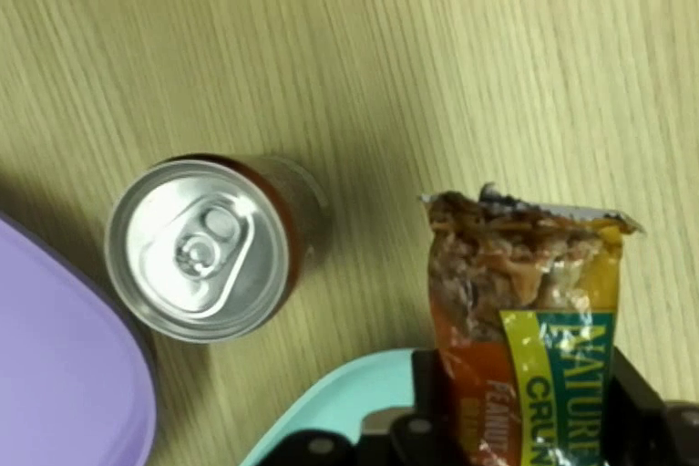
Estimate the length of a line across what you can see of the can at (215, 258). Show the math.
Real span: about 5.5 cm
Edges: (213, 341), (218, 155)
Span in the image = sqrt((218 - 213)^2 + (341 - 155)^2) = 186 px
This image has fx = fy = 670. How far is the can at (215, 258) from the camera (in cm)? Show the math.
Distance = focal length * real span / span in the image = 670 * 5.5 / 186 = 19.8 cm
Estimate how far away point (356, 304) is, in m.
0.305
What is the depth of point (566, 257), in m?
0.140
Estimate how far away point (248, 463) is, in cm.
29.0
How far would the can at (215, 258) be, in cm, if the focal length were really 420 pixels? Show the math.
Distance = focal length * real span / span in the image = 420 * 5.5 / 186 = 12.4 cm
